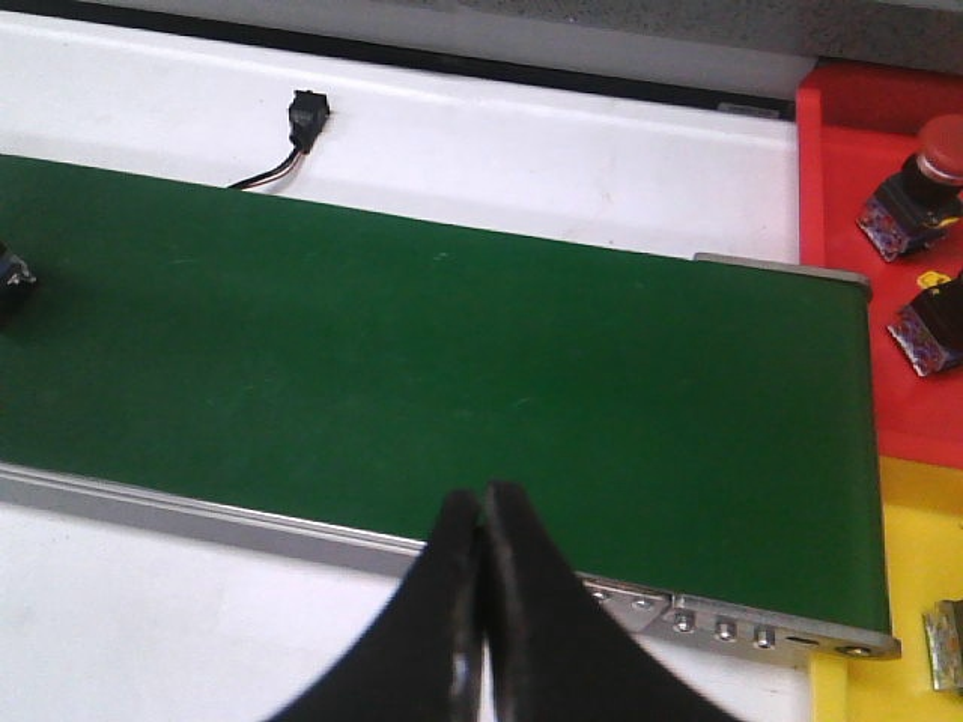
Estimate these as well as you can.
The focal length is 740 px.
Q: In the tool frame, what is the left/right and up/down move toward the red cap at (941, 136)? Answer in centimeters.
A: right 21.9 centimeters, up 3.8 centimeters
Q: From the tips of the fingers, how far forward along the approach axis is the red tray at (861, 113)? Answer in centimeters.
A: approx. 37.7 centimeters
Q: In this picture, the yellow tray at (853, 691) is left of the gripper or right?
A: right
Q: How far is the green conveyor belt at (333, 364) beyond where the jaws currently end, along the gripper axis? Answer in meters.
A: approx. 0.189 meters
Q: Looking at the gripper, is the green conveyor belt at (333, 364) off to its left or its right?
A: left
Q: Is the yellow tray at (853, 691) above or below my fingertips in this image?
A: below
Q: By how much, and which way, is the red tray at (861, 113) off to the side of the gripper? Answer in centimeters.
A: right 22.7 centimeters
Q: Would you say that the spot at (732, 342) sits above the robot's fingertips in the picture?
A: yes
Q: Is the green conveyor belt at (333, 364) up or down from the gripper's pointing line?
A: down
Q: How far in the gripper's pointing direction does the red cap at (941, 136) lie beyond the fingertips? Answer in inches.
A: approx. 10.9 inches
